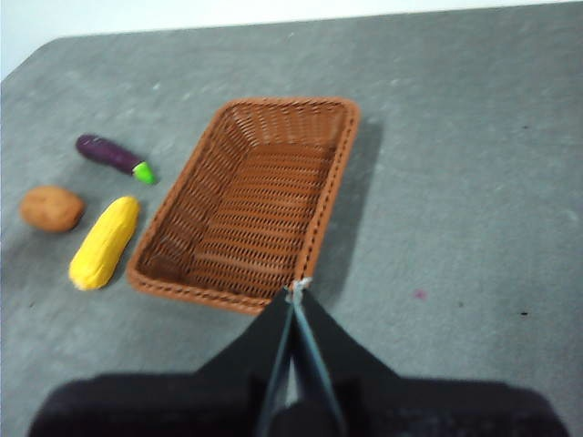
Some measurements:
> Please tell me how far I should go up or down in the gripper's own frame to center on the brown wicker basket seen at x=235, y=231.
0.118 metres down
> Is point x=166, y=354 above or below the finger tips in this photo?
Below
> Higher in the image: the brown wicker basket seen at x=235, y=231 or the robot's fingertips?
The brown wicker basket seen at x=235, y=231
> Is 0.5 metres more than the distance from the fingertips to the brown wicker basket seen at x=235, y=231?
Yes
